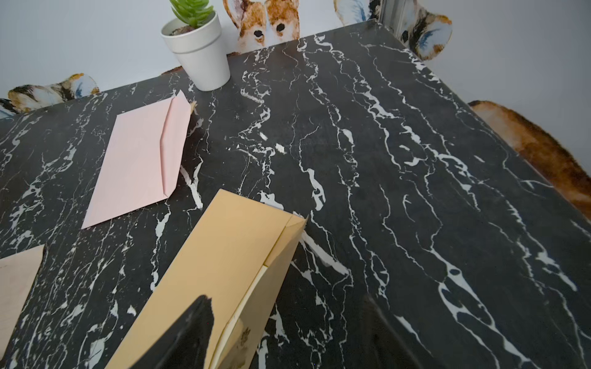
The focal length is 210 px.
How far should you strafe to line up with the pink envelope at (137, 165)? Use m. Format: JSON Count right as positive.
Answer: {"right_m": -0.213}
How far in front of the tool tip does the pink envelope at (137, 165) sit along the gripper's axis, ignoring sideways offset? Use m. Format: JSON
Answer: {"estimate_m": 0.209}
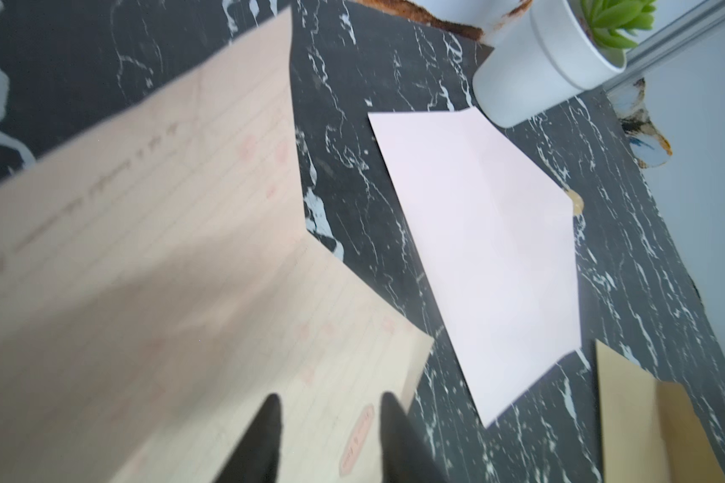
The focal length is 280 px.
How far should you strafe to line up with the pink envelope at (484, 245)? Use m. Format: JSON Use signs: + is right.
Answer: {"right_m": 0.122}
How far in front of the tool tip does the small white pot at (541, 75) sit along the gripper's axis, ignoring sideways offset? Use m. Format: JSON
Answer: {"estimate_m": 0.206}
